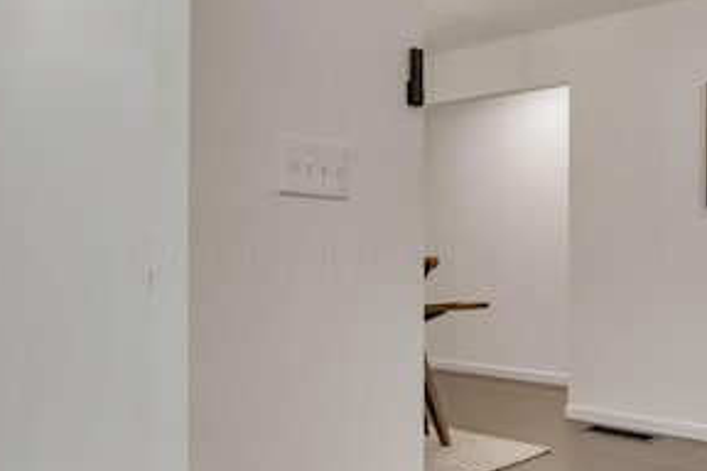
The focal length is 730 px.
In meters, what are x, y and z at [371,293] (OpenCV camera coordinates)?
(0.04, 0.15, 1.83)

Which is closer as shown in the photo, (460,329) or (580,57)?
(580,57)

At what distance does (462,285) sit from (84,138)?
5013 mm

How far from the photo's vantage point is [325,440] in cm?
170

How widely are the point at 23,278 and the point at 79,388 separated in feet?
1.64

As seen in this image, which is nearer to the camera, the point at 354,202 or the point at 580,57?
the point at 354,202

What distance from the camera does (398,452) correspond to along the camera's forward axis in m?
1.90

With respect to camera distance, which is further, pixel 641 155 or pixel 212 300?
pixel 641 155

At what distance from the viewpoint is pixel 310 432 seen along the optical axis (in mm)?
1659

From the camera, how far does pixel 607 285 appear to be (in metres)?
4.60

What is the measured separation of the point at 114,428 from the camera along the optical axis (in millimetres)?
1679

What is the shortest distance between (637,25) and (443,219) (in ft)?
8.38

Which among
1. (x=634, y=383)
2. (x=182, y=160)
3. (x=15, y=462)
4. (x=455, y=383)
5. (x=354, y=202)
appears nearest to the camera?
(x=182, y=160)

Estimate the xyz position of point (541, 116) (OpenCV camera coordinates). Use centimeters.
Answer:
(148, -95, 611)

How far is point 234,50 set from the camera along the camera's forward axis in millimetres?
1511

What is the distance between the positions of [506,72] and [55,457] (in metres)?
4.11

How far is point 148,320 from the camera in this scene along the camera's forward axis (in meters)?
1.58

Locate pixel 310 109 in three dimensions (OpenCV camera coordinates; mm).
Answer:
(-105, -286, 1674)

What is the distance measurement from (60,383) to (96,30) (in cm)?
92

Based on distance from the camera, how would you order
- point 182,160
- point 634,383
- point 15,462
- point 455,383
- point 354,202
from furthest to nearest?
1. point 455,383
2. point 634,383
3. point 15,462
4. point 354,202
5. point 182,160

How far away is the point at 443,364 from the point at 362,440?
4.86m

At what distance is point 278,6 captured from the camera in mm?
1607

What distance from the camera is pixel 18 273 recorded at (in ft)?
7.03
